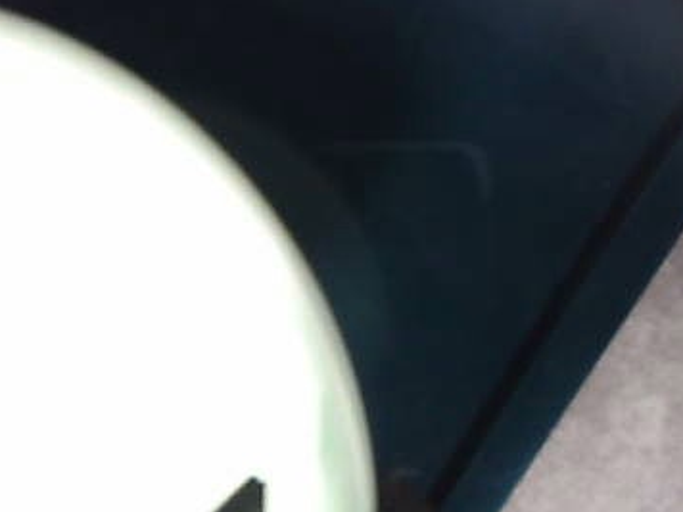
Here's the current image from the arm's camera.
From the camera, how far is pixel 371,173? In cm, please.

15.8cm

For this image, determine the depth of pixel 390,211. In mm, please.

158mm

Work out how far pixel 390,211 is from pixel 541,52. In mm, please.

38mm

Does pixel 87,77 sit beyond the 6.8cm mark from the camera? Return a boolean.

true

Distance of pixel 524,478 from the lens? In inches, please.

6.5in

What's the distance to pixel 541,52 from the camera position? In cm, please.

15.4cm

